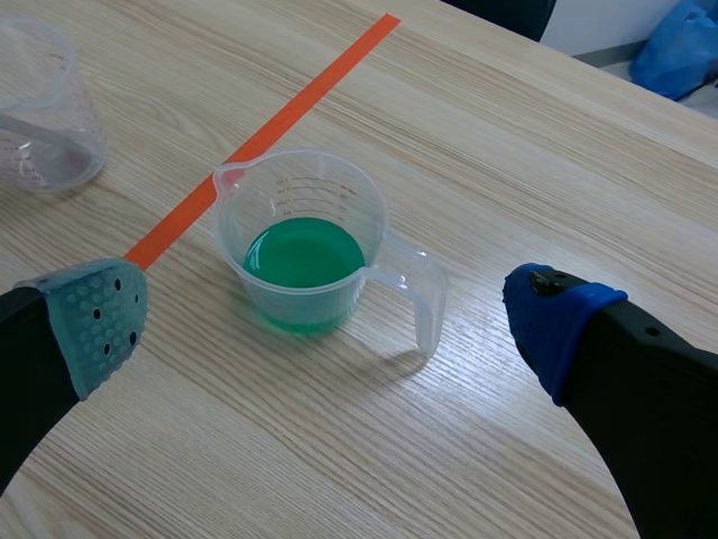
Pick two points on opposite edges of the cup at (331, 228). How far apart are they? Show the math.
True span ≈ 10.5 cm
Edges: (312, 329), (345, 160)
Span in the image = √((345 - 312)² + (329 - 160)²) = 172 px
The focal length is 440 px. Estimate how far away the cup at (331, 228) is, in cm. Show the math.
Depth = focal length · true span / span in the image = 440 · 10.5 / 172 = 26.9 cm
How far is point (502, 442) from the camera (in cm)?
27.2
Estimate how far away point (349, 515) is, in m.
0.243
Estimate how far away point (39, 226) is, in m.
0.310
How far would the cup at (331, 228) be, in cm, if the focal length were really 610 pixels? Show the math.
Depth = focal length · true span / span in the image = 610 · 10.5 / 172 = 37.2 cm
